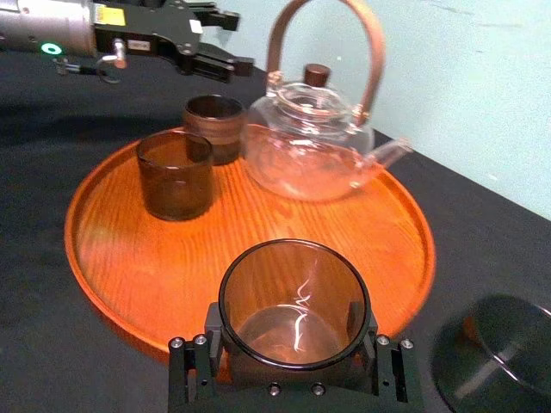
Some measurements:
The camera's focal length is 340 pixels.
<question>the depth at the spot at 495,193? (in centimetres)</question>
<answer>Around 42.7 centimeters.</answer>
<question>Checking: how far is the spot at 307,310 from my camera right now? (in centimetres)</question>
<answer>It's 19.7 centimeters away.</answer>
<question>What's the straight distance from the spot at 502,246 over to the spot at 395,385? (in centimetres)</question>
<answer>About 27.7 centimeters.</answer>
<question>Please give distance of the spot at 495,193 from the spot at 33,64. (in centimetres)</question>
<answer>roughly 75.3 centimeters</answer>
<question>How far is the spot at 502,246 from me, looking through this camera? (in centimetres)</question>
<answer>The camera is 34.6 centimeters from the spot at 502,246.</answer>
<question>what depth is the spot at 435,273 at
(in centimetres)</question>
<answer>It's 30.4 centimeters away.</answer>
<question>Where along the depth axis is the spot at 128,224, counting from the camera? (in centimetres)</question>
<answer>Approximately 30.1 centimeters.</answer>
